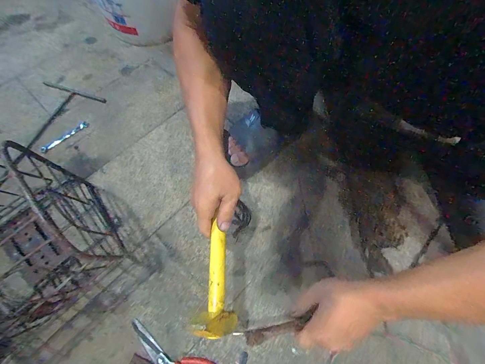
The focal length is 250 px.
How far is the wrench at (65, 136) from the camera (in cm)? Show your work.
Opposite edges: (40, 151), (88, 122)
Real span across the line of sight ≈ 12.6 cm
Span in pixels = √((88 − 40)² + (151 − 122)²) = 56 px
Depth = focal length × real span / span in pixels = 250 × 12.6 / 56 = 56.2 cm
